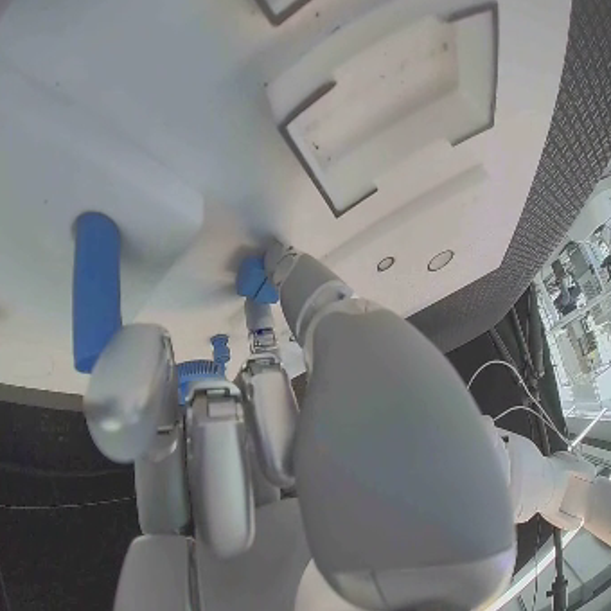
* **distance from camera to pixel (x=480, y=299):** 28.8cm
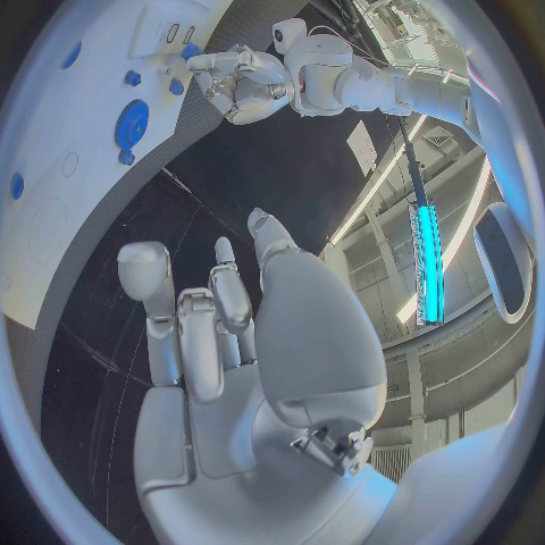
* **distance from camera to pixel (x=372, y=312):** 208.2cm
